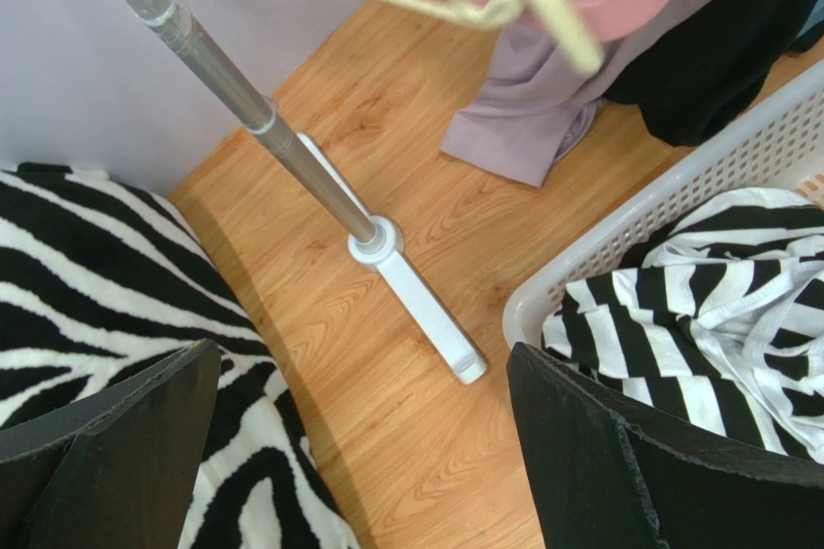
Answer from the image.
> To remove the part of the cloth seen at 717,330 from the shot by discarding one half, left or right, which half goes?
right
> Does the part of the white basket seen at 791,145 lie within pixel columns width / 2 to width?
yes
